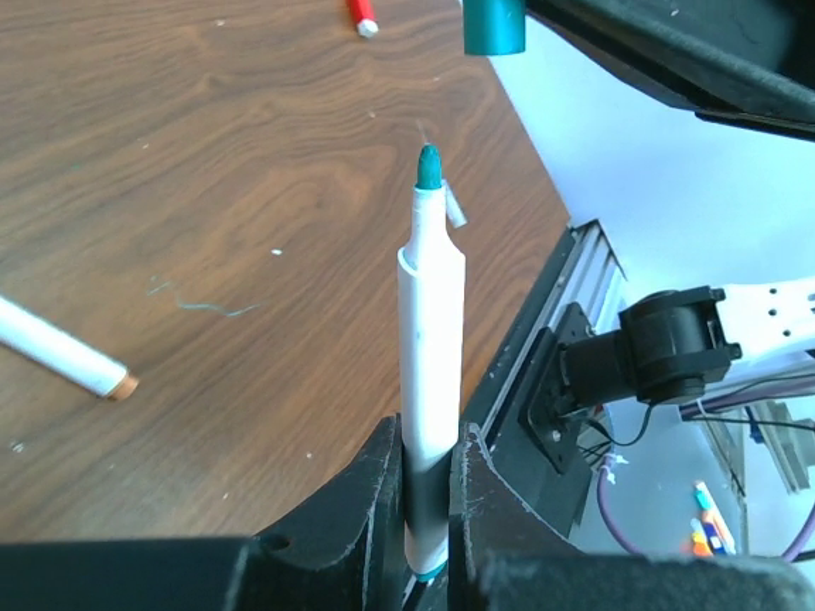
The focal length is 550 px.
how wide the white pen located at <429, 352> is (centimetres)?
1.3cm
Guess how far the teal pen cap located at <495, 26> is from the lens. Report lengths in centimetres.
10.3cm
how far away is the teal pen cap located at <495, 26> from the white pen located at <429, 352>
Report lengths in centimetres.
6.3cm
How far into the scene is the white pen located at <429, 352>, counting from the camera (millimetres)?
109mm
